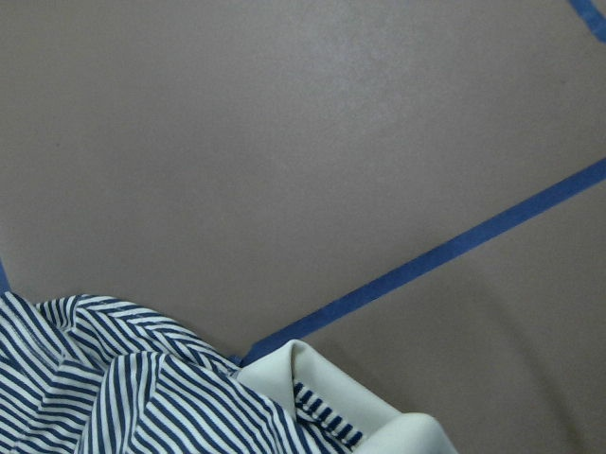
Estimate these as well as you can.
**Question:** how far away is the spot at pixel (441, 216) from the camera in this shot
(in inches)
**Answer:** 9.6

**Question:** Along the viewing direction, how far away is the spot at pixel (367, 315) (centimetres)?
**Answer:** 24.2

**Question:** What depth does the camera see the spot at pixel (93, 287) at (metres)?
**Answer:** 0.277

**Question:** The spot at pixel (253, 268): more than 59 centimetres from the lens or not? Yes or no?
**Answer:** no

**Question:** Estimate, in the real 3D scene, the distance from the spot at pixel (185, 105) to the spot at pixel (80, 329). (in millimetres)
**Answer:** 154

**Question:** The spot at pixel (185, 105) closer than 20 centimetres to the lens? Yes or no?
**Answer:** no

